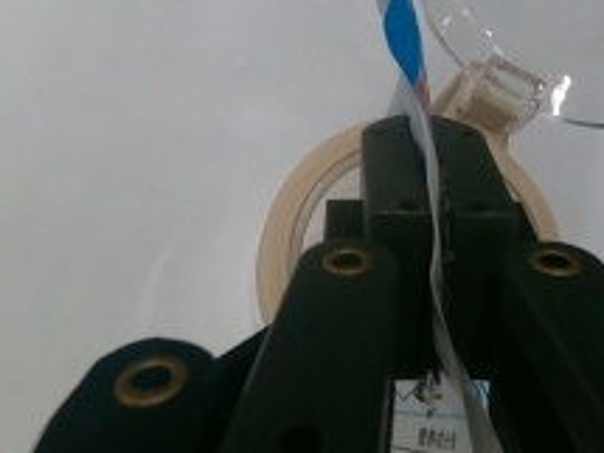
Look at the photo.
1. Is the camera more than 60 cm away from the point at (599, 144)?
no
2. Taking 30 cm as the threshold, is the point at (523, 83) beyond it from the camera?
no
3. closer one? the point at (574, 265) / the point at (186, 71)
the point at (574, 265)
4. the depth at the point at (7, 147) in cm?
about 24.1 cm
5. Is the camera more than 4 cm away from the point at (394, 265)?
yes
